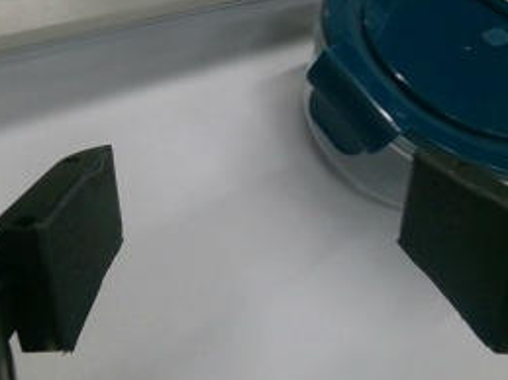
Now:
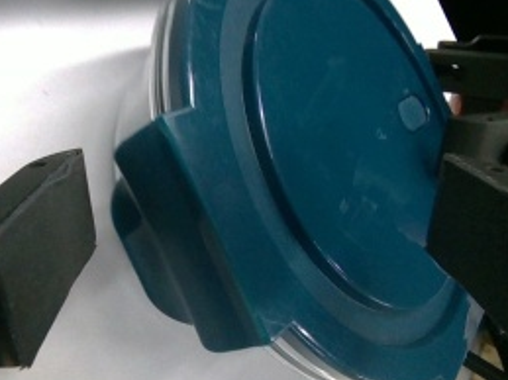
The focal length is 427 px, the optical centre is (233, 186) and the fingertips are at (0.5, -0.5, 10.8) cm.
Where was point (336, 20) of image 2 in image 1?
out of view
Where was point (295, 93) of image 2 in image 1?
[397, 33]
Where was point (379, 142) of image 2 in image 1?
[466, 50]
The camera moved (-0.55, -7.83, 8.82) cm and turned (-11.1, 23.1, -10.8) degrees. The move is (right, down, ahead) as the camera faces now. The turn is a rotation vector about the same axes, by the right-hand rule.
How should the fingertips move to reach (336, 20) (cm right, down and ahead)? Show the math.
In image 1: out of view, so can't triangulate
Estimated depth ~ 13.7 cm
Right of the camera = (x - centre x) * depth / focal length = (336 - 233) * 13.7 / 427 = 3.3 cm
Down from the camera = (y - centre y) * depth / focal length = (20 - 186) * 13.7 / 427 = -5.3 cm
From the fingertips = (right, down, depth) - fingertips = (3.3, -5.3, 13.7) - (0.5, -0.5, 10.8) = (2.8, -4.8, 2.9) cm
If I closed now, would that point be between the fingertips? no
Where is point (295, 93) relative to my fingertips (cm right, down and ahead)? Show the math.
In image 1: (397, 33)
Lens distortion: small
With the camera's turn undone = (397, 33) rotated by (11.1, -23.1, 10.8) degrees = (257, -33)
Parallax in y = -33 - 93 = -126 px
Pixels from centre = -33 - 186 = -219 px
Depth = (focal length * move down - pixels from centre * move ahead) / parallax = (427 * (-7.83) - (-219) * 8.82) / (-126) = (-3343.41 - (-1931.58)) / (-126) = -1411.83 / (-126) = 11.2 cm
Right of the camera = (x - centre x) * depth / focal length = (295 - 233) * 11.2 / 427 = 1.6 cm
Down from the camera = (y - centre y) * depth / focal length = (93 - 186) * 11.2 / 427 = -2.4 cm
From the fingertips = (right, down, depth) - fingertips = (1.6, -2.4, 11.2) - (0.5, -0.5, 10.8) = (1.1, -1.9, 0.4) cm
If I closed now, would that point be between the fingertips? maybe
